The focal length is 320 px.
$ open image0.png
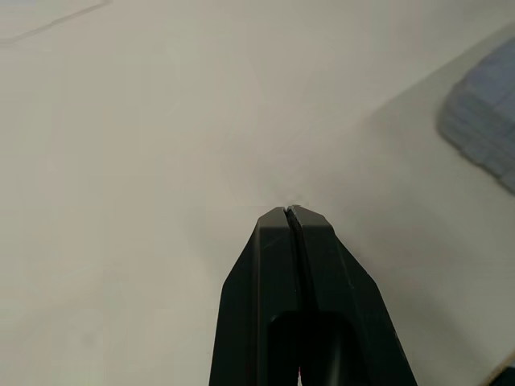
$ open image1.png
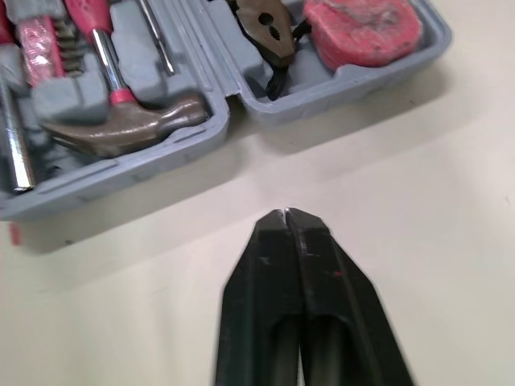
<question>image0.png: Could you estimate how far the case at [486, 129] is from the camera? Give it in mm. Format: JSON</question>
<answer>{"answer_mm": 179}</answer>
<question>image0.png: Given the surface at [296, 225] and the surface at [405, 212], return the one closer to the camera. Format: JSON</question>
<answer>{"answer": "surface at [296, 225]"}</answer>
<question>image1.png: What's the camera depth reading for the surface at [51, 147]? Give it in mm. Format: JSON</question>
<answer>{"answer_mm": 153}</answer>
